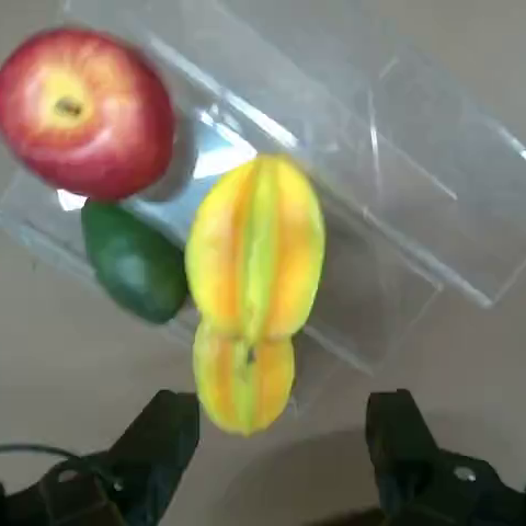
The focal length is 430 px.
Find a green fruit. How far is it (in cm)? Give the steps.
Pixel: (139, 267)
Edge pixels: (83, 233), (186, 299)
Size in pixels = √((186 − 83)² + (299 − 233)²) = 122 px
Physical size ≈ 7.9 cm
Depth = focal length × physical size / size in pixels = 430 × 7.9 / 122 = 27.8 cm
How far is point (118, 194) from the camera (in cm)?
20.6
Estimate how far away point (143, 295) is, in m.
0.275
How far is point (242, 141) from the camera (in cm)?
34.5
